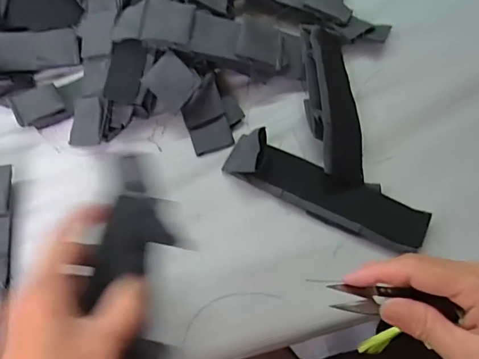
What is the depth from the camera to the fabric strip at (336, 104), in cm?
44.1
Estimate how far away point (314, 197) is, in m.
0.381
